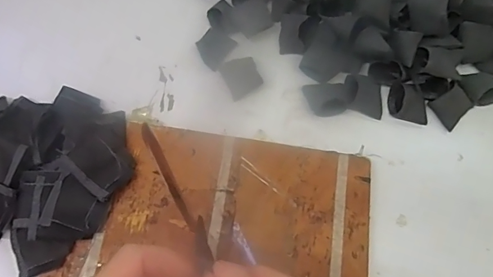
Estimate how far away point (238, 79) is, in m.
0.42
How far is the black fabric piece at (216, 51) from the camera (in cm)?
43.3
